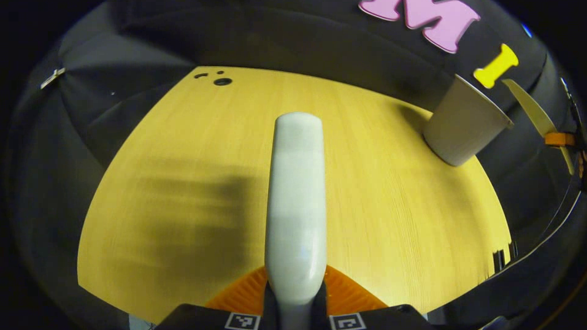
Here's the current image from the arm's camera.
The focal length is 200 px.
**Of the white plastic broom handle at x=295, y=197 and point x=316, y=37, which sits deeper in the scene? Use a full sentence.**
Comparing point x=316, y=37 and the white plastic broom handle at x=295, y=197, the more distant object is point x=316, y=37.

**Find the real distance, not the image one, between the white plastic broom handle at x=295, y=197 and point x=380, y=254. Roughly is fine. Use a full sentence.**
The segment joining the white plastic broom handle at x=295, y=197 and point x=380, y=254 has a length of 24 centimetres.

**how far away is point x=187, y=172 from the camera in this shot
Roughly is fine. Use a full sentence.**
Point x=187, y=172 has a depth from the camera of 30 centimetres.

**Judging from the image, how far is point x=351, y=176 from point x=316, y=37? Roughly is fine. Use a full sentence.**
A straight line from point x=351, y=176 to point x=316, y=37 would be 51 centimetres long.

